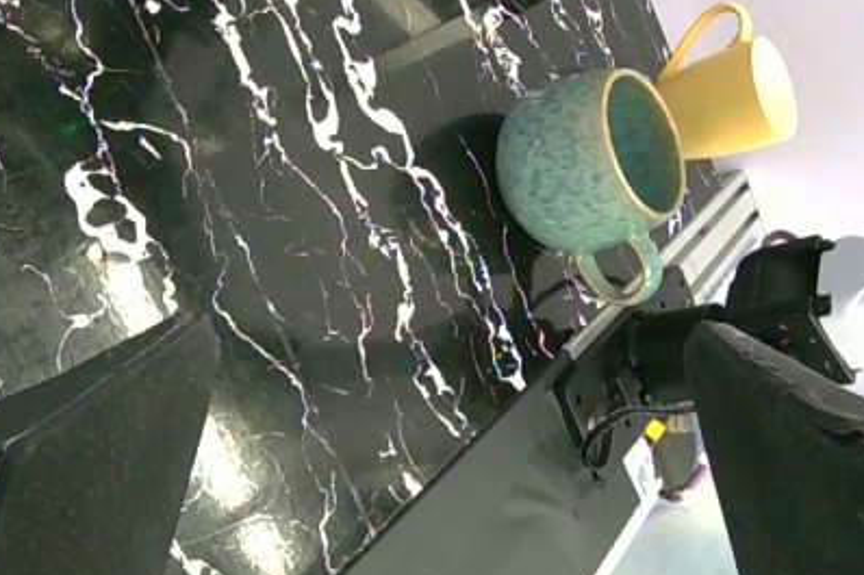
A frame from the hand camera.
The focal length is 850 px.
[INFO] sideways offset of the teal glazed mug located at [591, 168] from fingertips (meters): right: 0.072
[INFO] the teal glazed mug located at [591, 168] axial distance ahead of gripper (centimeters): 24.7
